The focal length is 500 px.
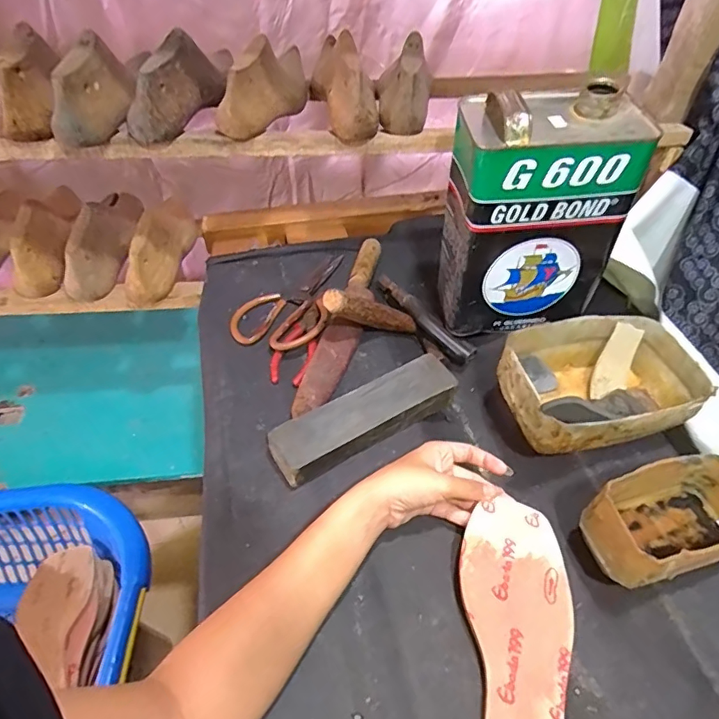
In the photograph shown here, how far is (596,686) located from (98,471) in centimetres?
68.3

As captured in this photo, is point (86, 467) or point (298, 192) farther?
point (298, 192)

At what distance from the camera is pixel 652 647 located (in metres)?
0.400

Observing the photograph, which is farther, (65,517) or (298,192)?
(298,192)

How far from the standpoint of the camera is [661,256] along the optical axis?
0.705 metres

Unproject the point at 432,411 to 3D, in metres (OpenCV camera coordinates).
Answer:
(0.075, 0.054, 0.523)

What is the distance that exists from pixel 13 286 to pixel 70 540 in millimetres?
383

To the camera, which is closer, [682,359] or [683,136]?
[682,359]

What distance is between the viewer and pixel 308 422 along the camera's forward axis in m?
0.478

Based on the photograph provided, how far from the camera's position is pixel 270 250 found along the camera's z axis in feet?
2.319

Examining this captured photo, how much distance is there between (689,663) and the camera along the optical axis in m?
0.385

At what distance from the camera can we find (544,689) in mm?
360

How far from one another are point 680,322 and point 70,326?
3.287ft

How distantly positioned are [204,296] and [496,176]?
1.281ft

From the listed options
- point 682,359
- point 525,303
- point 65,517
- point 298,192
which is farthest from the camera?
point 298,192

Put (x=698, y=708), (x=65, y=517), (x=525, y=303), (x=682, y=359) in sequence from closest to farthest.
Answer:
(x=698, y=708) → (x=682, y=359) → (x=525, y=303) → (x=65, y=517)

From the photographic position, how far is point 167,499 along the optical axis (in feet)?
3.665

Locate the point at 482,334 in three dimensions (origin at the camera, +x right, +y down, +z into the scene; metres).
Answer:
(0.147, -0.029, 0.604)

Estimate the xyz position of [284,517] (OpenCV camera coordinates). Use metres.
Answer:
(-0.067, 0.143, 0.455)

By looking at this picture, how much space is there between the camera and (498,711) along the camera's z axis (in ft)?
1.145

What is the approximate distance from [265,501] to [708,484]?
1.298 ft

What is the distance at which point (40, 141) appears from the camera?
516 mm

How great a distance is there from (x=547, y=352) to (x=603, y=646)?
0.277 meters
